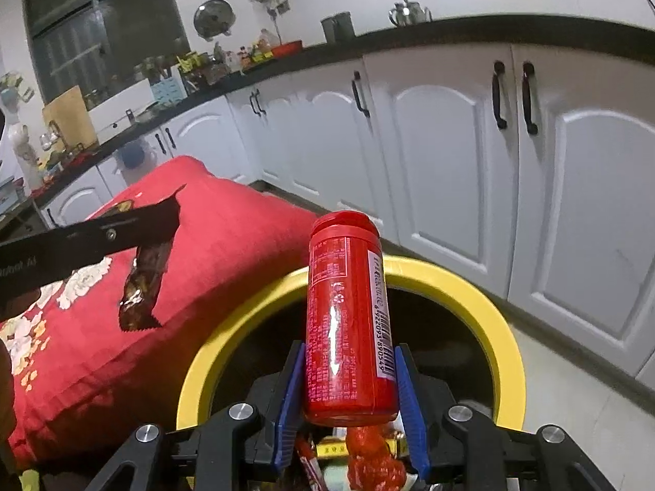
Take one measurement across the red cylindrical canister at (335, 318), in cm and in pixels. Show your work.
True size ≈ 3.1 cm
Edge pixels: (307, 318), (388, 318)
Size in pixels = 388 − 307 = 81 px
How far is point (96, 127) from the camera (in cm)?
144.5
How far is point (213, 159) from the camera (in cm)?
158.6
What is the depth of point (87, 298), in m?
0.295
